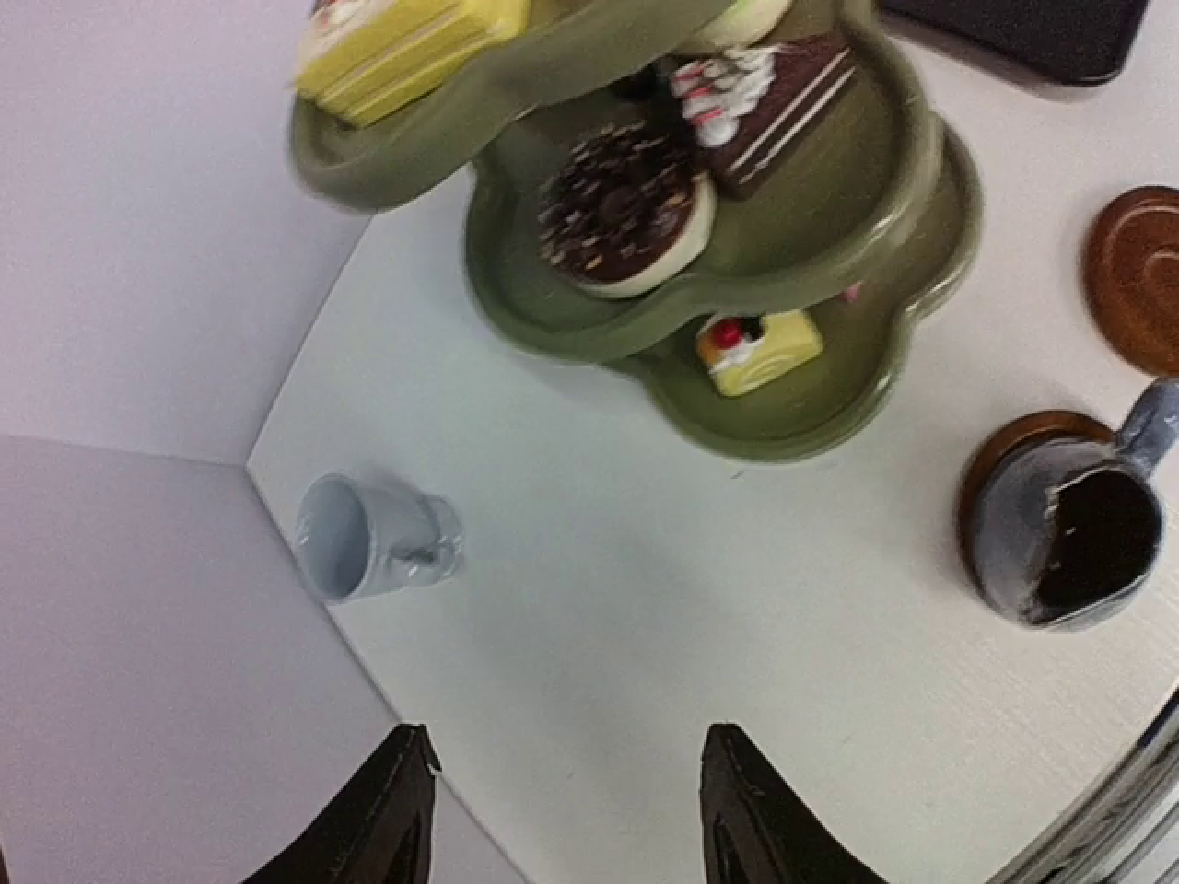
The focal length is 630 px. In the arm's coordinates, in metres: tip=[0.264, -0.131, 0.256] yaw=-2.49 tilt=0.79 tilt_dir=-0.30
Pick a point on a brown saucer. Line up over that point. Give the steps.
Brown saucer: pixel (1045, 424)
Going straight down, the gripper lands at: (817, 603)
Gap right in the image ≈ 0.130 m
Gap up in the image ≈ 0.085 m
Image right, in the arm's axes = (cos(yaw), sin(yaw)) = (cos(-2.49), sin(-2.49)) = (-0.795, -0.606)
Image up, in the arm's axes = (-sin(yaw), cos(yaw)) = (0.606, -0.795)
Move = gap right · image right + gap up · image up = 0.130 · (-0.795, -0.606) + 0.085 · (0.606, -0.795) = (-0.052, -0.146) m
New position = tip + move = (0.264, -0.131) + (-0.052, -0.146) = (0.212, -0.277) m
Distance to move = √((-0.052)² + (-0.146)²) = 0.155 m
Lined up to begin with (within 0.02 m)? 0.155 ≥ 0.02, so no
